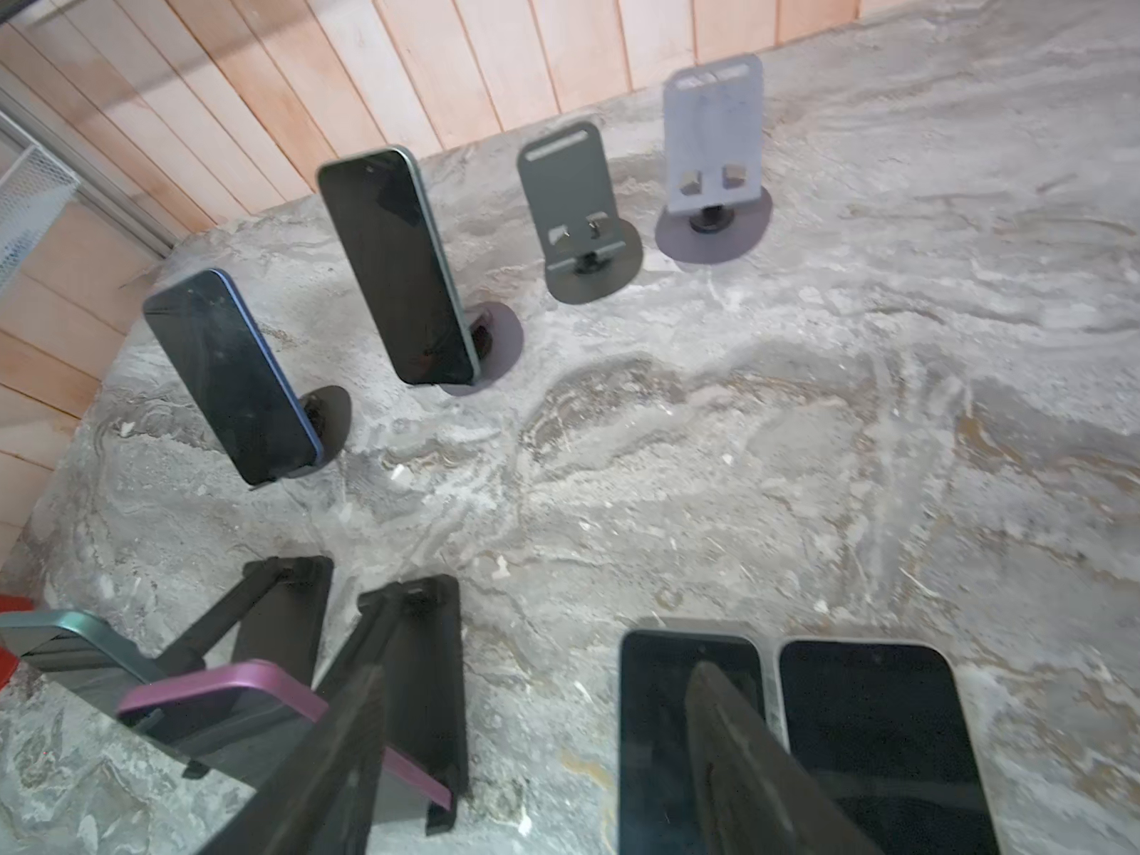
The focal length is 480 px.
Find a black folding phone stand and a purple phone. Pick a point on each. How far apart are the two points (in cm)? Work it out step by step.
Black folding phone stand: pixel (589, 241), depth ≈ 34.5 cm
Purple phone: pixel (232, 717), depth ≈ 18.1 cm
Difference in the image plane ≈ 27.2 cm
Depth difference = 34.5 - 18.1 = 16.4 cm
Straight-line distance = √(difference in the image plane² + depth difference²) = √(27.2² + 16.4²) = 31.8 cm
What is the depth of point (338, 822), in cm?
7.4
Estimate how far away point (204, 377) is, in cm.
35.3
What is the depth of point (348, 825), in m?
0.079
